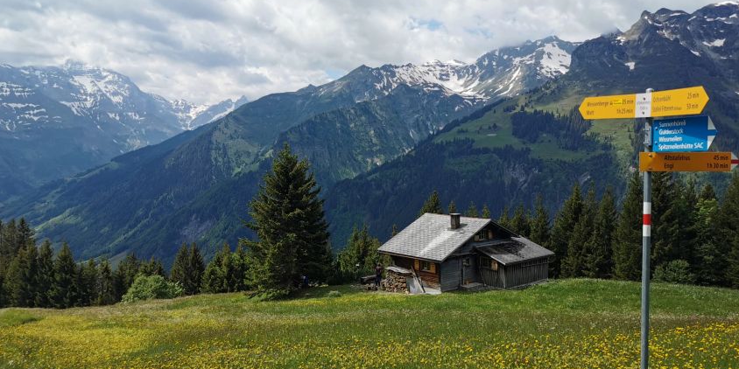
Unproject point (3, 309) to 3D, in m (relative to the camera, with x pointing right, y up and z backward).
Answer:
(-33.16, -11.41, -39.34)

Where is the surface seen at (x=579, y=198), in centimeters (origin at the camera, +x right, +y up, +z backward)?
(3456, -242, -7246)

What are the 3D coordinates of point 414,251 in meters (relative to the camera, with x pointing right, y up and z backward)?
(4.80, -7.18, -46.71)

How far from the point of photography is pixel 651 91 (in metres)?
9.07

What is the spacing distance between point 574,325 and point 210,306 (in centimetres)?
3043

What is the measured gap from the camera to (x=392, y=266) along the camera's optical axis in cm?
4934

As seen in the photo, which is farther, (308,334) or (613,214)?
(613,214)

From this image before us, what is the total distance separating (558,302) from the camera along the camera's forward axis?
32.6m

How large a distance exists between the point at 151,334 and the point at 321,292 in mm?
22756

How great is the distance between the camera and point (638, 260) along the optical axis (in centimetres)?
5773

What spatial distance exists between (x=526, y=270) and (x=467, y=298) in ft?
52.8

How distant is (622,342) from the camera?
1602 cm

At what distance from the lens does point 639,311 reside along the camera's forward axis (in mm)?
27935

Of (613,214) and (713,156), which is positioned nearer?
(713,156)

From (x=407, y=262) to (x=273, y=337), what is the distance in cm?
2860

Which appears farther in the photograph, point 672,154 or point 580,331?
point 580,331

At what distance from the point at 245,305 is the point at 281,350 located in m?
22.1

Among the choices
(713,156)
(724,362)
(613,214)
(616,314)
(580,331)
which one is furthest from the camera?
(613,214)

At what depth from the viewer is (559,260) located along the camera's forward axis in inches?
2857

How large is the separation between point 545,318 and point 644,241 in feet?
50.1

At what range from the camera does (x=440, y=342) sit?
17.3 metres

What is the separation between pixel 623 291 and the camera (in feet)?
113

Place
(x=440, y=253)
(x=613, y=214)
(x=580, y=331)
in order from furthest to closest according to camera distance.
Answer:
(x=613, y=214), (x=440, y=253), (x=580, y=331)
